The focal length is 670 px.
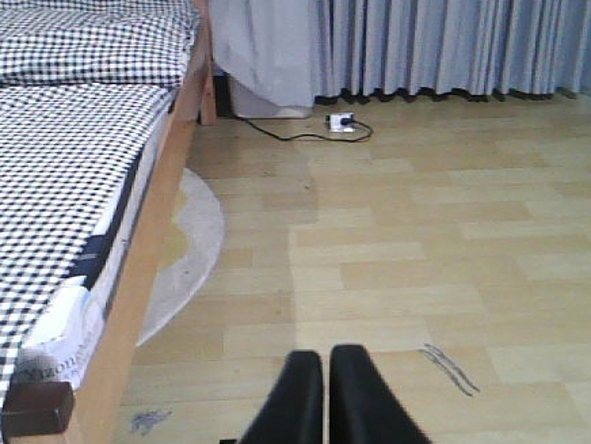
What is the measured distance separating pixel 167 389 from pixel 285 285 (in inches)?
17.64

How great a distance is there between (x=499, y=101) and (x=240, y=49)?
118.9 centimetres

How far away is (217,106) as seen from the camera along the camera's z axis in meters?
2.85

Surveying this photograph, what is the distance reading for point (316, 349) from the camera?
1535mm

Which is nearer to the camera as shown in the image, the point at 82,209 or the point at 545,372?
the point at 82,209

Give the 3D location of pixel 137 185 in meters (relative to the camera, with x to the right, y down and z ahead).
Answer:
(-0.302, -0.070, 1.305)

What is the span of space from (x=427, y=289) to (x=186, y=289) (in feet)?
2.04

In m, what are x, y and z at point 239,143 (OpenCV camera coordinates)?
(-0.215, -0.304, 2.610)

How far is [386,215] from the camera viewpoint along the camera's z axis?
6.864 ft

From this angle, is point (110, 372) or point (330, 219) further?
point (330, 219)

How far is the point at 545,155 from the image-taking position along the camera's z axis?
8.097 feet

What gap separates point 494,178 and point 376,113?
73.5 cm

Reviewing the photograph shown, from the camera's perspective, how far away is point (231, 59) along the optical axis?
2.65 meters

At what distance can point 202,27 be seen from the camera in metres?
2.54

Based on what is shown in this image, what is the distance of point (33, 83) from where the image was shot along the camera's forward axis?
5.464ft

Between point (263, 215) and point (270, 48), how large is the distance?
2.854 feet

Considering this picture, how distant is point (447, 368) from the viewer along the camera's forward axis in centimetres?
147.5

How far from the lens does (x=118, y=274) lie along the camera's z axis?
1098 mm

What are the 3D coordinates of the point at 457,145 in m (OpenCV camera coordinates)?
(0.622, -0.291, 2.558)

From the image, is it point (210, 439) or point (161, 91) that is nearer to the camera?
point (210, 439)

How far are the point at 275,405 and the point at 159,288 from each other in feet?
5.53

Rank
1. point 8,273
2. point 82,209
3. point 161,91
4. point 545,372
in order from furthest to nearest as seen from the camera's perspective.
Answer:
point 161,91, point 545,372, point 82,209, point 8,273

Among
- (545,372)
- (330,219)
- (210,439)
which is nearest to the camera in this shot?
(210,439)
